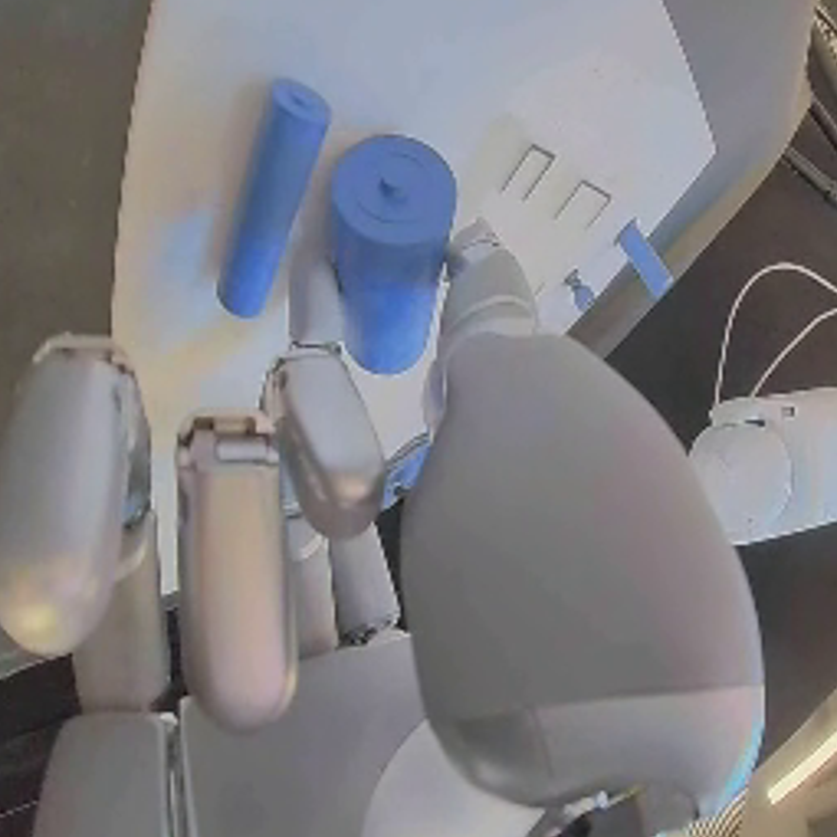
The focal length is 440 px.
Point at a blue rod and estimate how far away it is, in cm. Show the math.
Location: (274, 192)
Opposite edges: (231, 314), (307, 87)
Size in the image = sqrt((307 - 231)**2 + (314 - 87)**2) = 239 px
Actual size ~ 5.0 cm
Depth = focal length * actual size / size in the image = 440 * 5.0 / 239 = 9.2 cm
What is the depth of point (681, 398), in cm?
72.2
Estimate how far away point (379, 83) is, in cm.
10.2
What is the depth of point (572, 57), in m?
0.13
